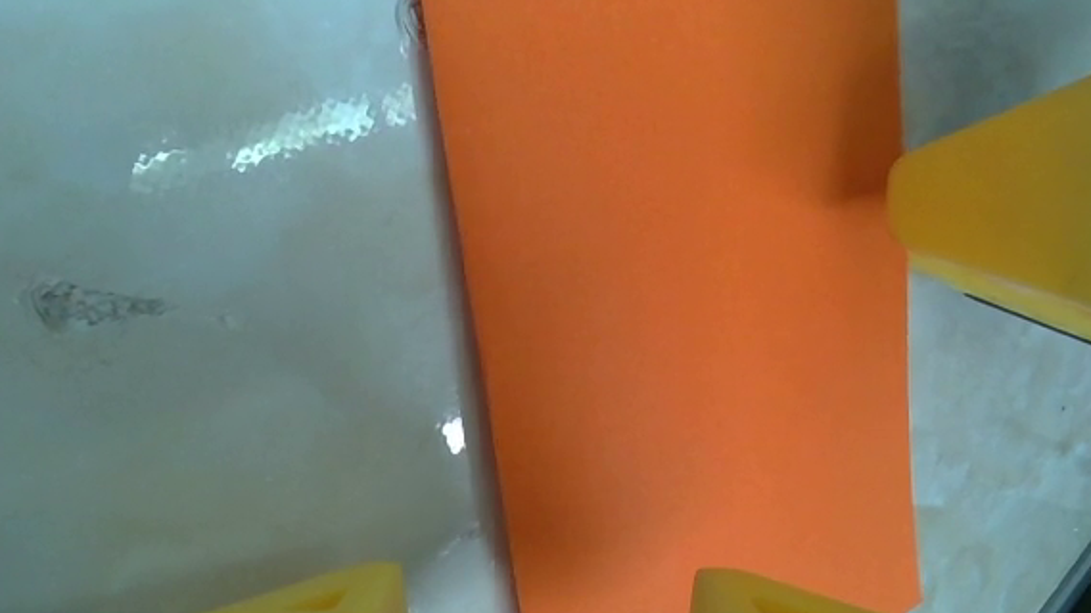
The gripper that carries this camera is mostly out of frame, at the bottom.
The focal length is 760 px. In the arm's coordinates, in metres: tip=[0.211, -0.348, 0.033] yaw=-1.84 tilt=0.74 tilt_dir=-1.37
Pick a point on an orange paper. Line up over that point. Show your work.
Orange paper: at (664, 33)
Going straight down, the gripper lands at: (465, 548)
Offset right in the image: about 0.034 m
Offset up in the image: about 0.076 m
Image right, in the arm's axes = (cos(yaw), sin(yaw)) = (cos(-1.84), sin(-1.84)) = (-0.266, -0.964)
Image up, in the arm's axes = (-sin(yaw), cos(yaw)) = (0.964, -0.266)
Move = offset right * image right + offset up * image up = 0.034 * (-0.266, -0.964) + 0.076 * (0.964, -0.266) = (0.064, -0.053) m
New position = tip + move = (0.211, -0.348) + (0.064, -0.053) = (0.275, -0.401) m
Distance to move = sqrt(0.064^2 + (-0.053)^2) = 0.083 m
Lined up already (within 0.02 m)? 0.083 >= 0.02, so no
